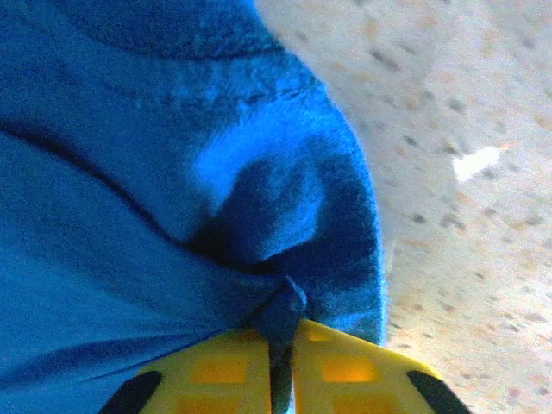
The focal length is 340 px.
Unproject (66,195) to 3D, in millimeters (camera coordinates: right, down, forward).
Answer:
(-50, -4, 79)

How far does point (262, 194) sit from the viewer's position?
7.2 centimetres

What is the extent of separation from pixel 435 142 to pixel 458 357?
0.063m

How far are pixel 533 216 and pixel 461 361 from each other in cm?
4.7

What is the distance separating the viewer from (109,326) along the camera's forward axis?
0.313 feet

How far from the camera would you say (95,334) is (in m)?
0.098

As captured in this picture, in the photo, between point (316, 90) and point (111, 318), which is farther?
point (111, 318)

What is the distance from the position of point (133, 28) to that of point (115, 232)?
0.149ft

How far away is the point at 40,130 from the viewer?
0.074 metres

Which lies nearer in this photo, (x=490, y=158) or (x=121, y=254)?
(x=490, y=158)

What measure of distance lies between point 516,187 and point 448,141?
0.017 meters

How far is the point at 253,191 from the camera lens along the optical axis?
72 mm

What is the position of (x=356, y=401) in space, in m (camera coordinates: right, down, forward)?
(0.014, 0.033, 0.058)

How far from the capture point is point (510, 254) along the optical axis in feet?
0.239

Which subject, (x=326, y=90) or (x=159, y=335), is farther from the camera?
(x=159, y=335)

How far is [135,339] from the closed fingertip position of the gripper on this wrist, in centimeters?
4.4

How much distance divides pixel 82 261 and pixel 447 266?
0.089 meters

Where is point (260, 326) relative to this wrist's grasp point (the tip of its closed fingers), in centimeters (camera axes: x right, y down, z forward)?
(-0.5, -0.7, -1.1)

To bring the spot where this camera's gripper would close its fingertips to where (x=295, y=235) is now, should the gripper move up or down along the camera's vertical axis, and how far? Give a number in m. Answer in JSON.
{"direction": "up", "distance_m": 0.029}

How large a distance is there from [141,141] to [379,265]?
0.059 metres

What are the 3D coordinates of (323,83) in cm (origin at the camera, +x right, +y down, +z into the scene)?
(0.8, -2.3, 6.1)

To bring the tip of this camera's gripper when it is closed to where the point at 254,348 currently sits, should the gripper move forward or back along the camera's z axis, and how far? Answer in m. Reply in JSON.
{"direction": "back", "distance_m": 0.020}

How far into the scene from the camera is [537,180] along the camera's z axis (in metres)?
0.064

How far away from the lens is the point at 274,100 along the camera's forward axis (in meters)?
0.063

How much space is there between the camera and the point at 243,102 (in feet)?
0.207
